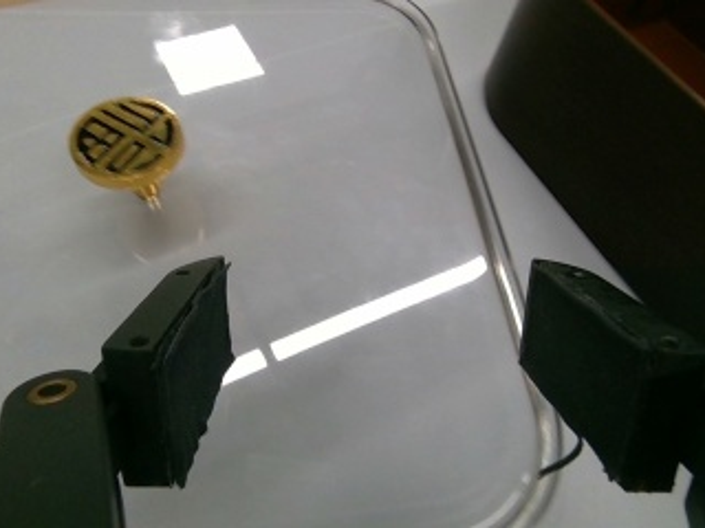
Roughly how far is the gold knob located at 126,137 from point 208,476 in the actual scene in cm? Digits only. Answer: 10.4
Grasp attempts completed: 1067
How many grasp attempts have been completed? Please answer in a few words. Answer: 1067 grasp attempts
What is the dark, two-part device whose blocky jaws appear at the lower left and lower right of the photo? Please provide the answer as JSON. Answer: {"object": "gripper"}
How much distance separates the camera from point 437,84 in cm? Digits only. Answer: 22.0
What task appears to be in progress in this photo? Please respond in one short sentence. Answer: The gripper appears to be approaching a small round object on the table in order to pick it up.
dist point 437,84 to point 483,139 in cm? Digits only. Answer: 3.6
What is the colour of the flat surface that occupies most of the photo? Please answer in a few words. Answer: Light grey
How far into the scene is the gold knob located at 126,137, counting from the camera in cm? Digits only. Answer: 14.3
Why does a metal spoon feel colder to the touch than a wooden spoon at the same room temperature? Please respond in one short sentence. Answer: Metal conducts heat away from the hand more quickly than wood does.
